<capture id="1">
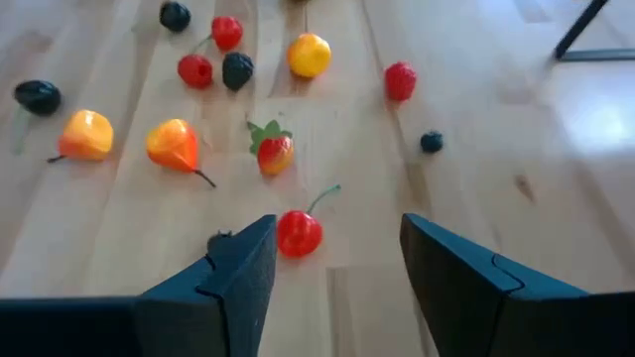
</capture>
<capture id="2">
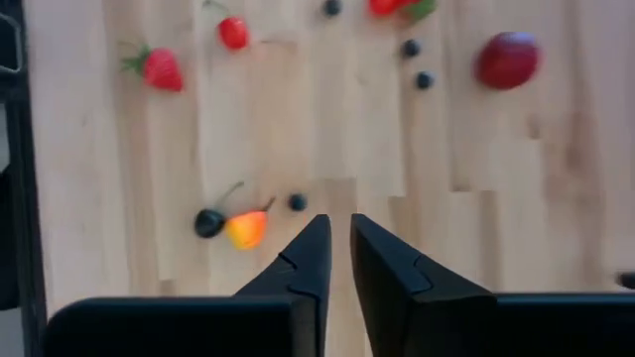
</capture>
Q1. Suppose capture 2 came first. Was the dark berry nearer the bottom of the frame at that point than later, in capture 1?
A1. Yes.

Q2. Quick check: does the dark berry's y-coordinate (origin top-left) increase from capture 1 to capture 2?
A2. Yes.

